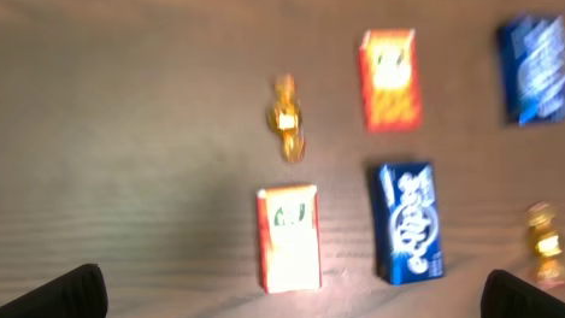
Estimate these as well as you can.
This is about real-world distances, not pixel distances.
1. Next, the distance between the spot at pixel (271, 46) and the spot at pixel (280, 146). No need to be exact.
0.07 m
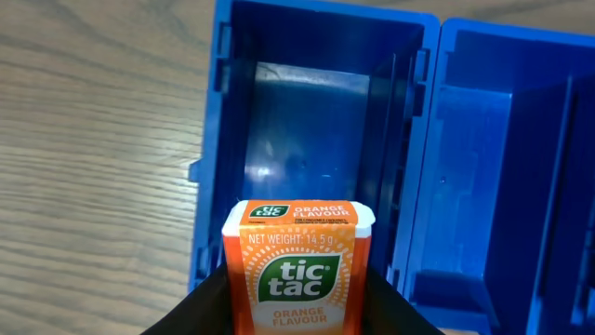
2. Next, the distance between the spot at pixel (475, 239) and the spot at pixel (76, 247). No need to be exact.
0.28 m
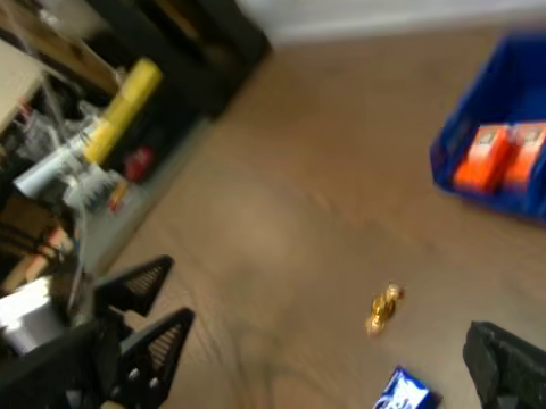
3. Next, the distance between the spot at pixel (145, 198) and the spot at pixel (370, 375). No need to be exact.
0.78 m
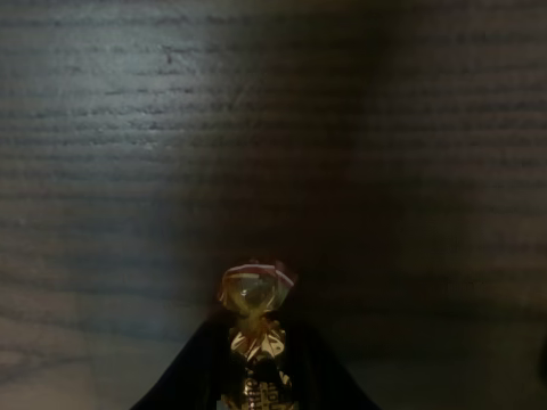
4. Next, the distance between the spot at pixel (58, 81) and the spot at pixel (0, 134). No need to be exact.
0.02 m
